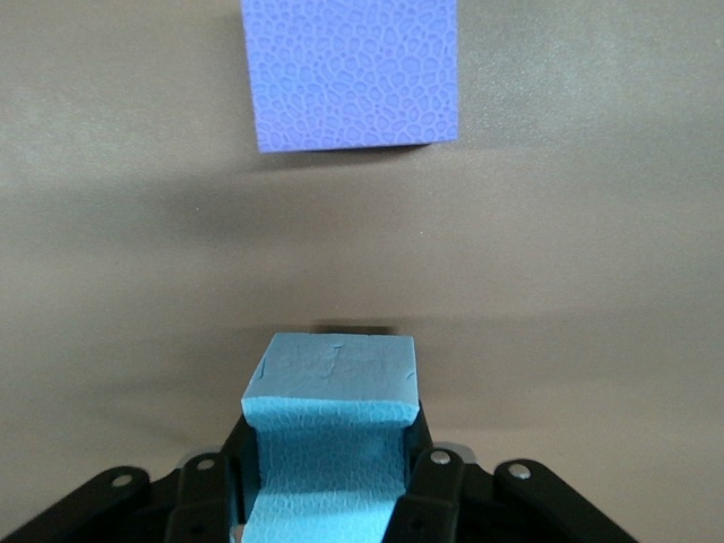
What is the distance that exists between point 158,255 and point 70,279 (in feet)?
0.144

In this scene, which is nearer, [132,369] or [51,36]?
[51,36]

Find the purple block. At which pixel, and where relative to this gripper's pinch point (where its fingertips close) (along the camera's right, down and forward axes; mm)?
[350,71], offset (7, -114, -46)

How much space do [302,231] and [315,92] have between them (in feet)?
0.250

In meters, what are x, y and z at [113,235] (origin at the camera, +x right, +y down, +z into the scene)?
(-0.110, -0.016, 0.191)

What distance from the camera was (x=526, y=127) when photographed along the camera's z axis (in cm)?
17.5

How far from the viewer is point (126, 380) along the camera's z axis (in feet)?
0.686

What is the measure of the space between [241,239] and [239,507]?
10.5 centimetres

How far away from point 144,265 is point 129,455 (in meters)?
0.102

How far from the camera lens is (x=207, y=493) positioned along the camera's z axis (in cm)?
10.5

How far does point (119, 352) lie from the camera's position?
0.673ft

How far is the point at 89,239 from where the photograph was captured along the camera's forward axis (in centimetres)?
19.1

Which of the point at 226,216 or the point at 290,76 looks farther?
the point at 226,216

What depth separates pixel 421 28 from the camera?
4.54 inches

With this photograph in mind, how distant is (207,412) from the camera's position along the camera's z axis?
212 millimetres

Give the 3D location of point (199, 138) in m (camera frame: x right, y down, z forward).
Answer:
(-0.068, -0.055, 0.179)

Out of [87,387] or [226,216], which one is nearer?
[226,216]

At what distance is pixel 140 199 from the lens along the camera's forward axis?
18.6cm
